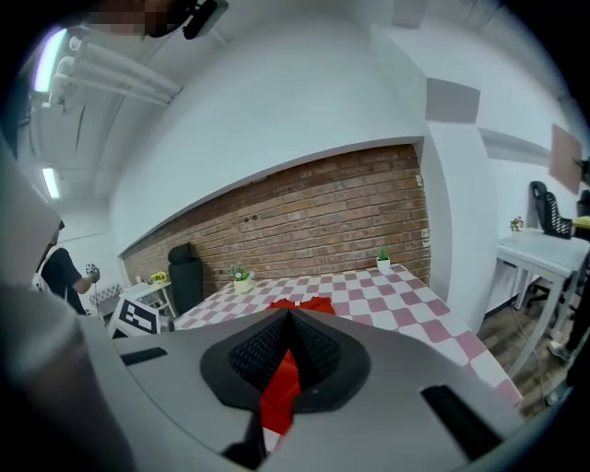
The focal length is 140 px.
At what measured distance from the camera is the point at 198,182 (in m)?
0.833

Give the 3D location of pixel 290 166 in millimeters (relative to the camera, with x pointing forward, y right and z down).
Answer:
(722, -4, -415)

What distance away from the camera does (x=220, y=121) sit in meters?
0.705

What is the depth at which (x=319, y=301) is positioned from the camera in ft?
1.751

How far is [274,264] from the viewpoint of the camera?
3.062ft

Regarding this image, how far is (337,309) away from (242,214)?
2.682 feet

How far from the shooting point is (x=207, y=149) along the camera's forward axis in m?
0.768

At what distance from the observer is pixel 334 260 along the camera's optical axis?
817 millimetres

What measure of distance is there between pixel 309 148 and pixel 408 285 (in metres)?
0.782

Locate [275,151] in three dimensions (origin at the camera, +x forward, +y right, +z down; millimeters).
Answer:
(659, -86, -470)

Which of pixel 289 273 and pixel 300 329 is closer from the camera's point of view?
pixel 300 329

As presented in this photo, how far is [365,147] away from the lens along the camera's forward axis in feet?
1.940

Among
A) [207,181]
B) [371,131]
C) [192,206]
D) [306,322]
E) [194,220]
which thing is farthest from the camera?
[194,220]

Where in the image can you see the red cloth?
[278,388]

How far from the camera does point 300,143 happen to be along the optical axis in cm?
61.9

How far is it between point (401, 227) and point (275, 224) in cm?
76.4

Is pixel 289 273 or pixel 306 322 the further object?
pixel 289 273

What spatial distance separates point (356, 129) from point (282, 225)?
0.670 m
